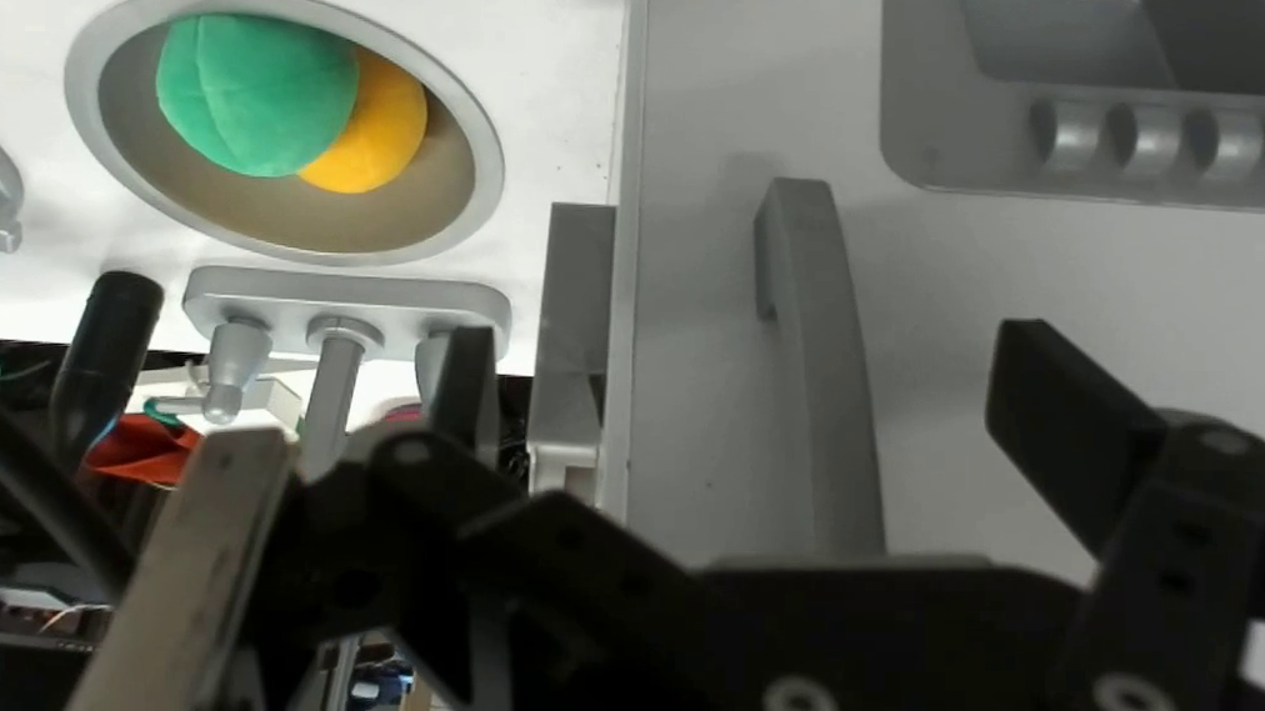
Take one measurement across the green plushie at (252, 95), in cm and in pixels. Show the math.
Actual size ≈ 5.4 cm
Opposite edges: (234, 171), (272, 18)
Apparent size = √((272 - 234)² + (171 - 18)²) = 158 px
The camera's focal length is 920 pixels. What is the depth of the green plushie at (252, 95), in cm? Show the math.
Distance = focal length · actual size / apparent size = 920 · 5.4 / 158 = 31.4 cm
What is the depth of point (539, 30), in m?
0.295
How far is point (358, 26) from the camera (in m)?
0.297
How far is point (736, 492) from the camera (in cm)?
17.4
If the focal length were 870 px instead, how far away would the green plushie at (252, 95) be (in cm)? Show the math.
Distance = focal length · actual size / apparent size = 870 · 5.4 / 158 = 29.7 cm
